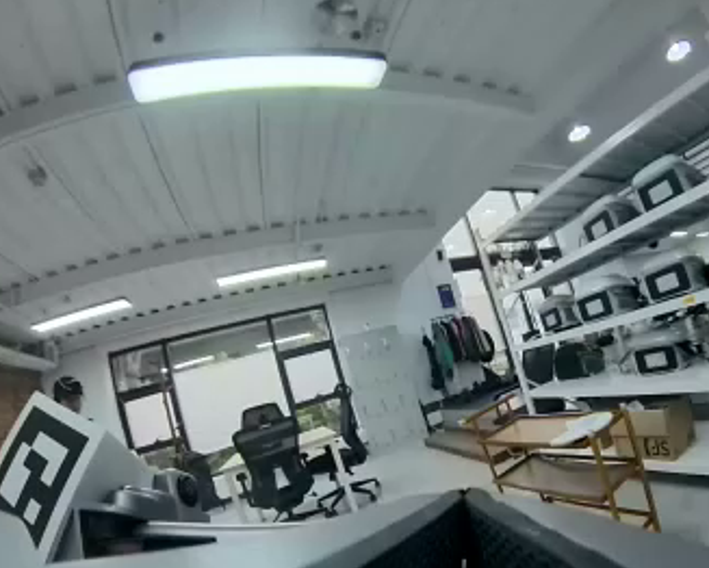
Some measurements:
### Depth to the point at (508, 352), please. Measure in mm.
It's roughly 5915 mm from the lens.

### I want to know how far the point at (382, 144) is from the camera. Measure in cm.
Roughly 270.3 cm.

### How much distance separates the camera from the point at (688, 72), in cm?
317.0 cm.

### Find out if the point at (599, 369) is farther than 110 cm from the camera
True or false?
true

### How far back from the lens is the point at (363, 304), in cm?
551.6 cm, roughly.

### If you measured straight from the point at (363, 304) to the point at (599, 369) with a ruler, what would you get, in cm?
My estimate is 403.7 cm.

